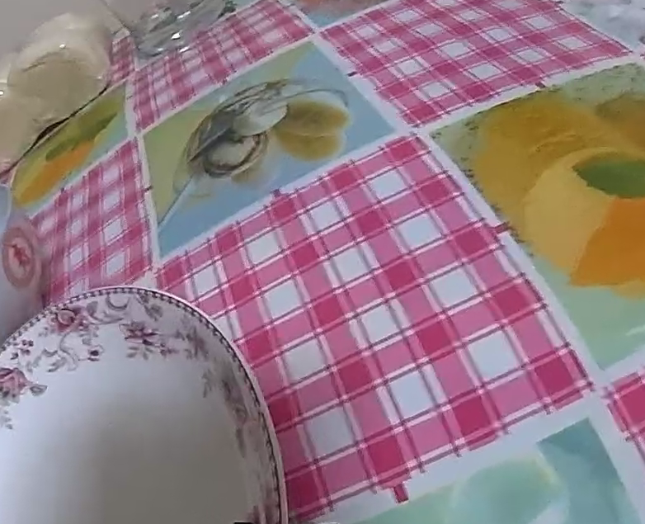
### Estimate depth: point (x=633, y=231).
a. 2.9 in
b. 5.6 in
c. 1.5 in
b

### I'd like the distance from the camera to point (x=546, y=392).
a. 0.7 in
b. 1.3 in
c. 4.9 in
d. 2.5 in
c

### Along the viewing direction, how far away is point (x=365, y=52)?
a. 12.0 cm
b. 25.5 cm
b

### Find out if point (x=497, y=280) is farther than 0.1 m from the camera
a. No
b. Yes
b

